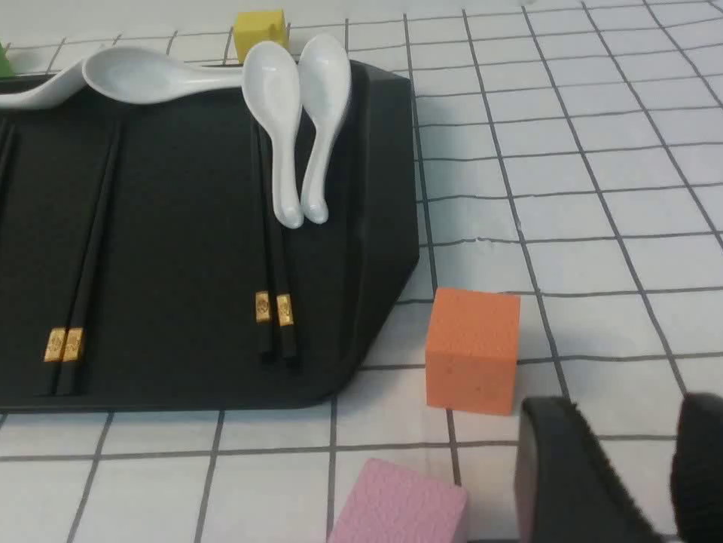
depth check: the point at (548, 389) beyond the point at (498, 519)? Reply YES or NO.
YES
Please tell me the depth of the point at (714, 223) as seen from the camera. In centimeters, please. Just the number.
37.8
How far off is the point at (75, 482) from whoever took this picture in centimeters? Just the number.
28.6
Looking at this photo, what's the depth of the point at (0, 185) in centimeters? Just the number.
44.1
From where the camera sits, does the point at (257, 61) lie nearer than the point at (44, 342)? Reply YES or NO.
NO
